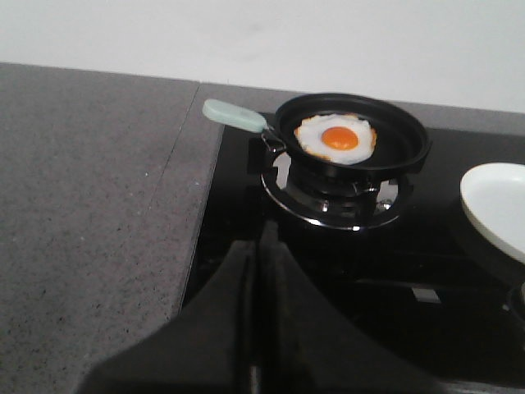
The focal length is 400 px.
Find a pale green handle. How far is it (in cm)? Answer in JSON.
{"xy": [223, 112], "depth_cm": 38.3}
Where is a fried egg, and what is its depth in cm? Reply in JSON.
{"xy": [338, 139], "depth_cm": 43.3}
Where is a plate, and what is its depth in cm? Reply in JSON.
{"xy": [493, 186], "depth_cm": 49.5}
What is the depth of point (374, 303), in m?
0.353
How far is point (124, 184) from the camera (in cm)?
46.3
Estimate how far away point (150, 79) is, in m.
0.698
